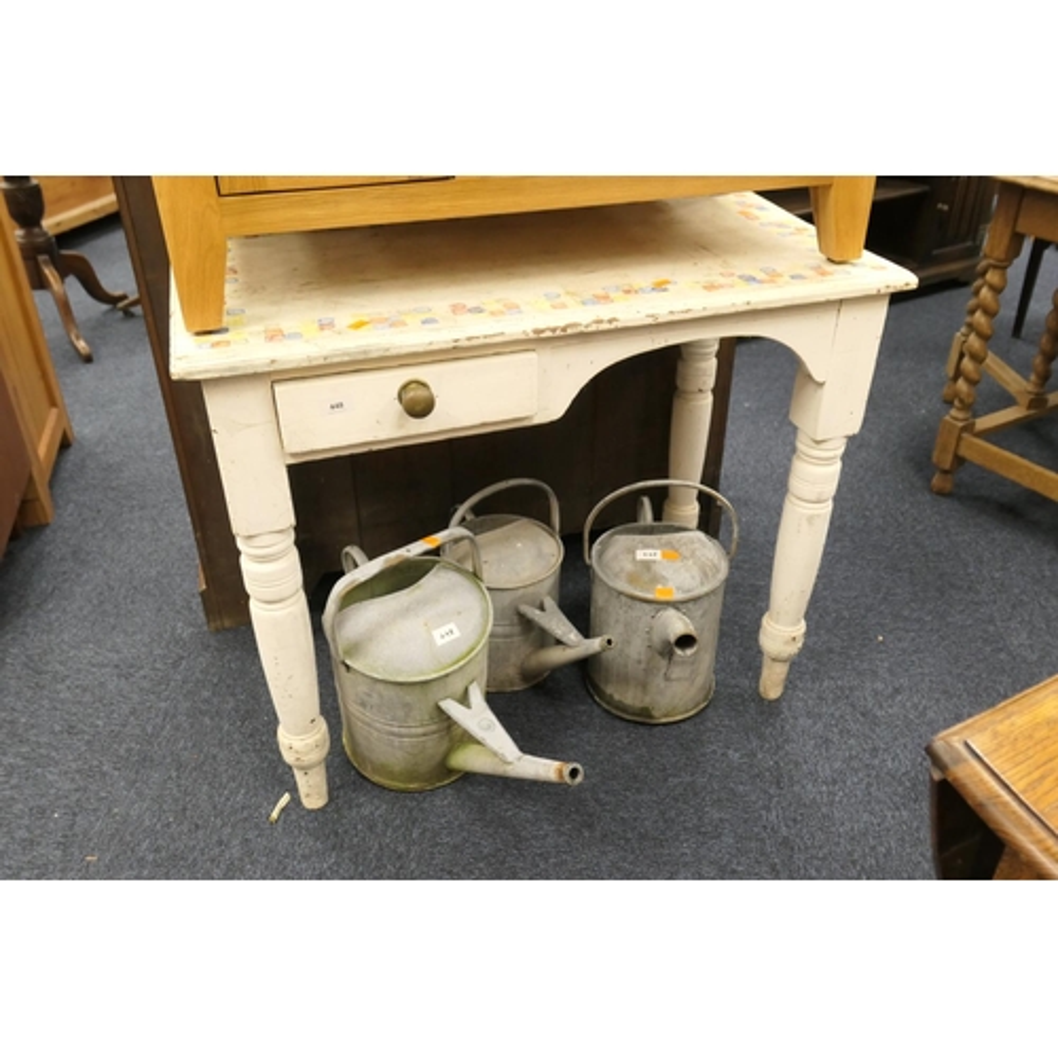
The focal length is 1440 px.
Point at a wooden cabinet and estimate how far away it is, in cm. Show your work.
Pixel: (439, 202)
Edges: (166, 227), (870, 189)
Span in pixels = √((870 - 166)² + (227 - 189)²) = 705 px
Real span ≈ 85.7 cm
Distance from the camera = focal length · real span / span in pixels = 1440 · 85.7 / 705 = 175.0 cm
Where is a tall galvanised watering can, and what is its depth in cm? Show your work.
Pixel: (422, 671)
Edges: (379, 557), (460, 775)
Span in pixels = √((460 - 379)² + (775 - 557)²) = 233 px
Real span ≈ 33.5 cm
Distance from the camera = focal length · real span / span in pixels = 1440 · 33.5 / 233 = 207.0 cm
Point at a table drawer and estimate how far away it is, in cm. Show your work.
Pixel: (386, 411)
Edges: (280, 420), (536, 384)
Span in pixels = √((536 - 280)² + (420 - 384)²) = 259 px
Real span ≈ 32.3 cm
Distance from the camera = focal length · real span / span in pixels = 1440 · 32.3 / 259 = 179.6 cm
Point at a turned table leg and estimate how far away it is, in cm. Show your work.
Pixel: (271, 570)
Edges: (233, 379), (318, 807)
Span in pixels = √((318 - 233)² + (807 - 379)²) = 436 px
Real span ≈ 56.2 cm
Distance from the camera = focal length · real span / span in pixels = 1440 · 56.2 / 436 = 185.6 cm
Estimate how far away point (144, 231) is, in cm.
213.3
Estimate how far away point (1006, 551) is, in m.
2.743
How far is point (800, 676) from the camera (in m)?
2.415
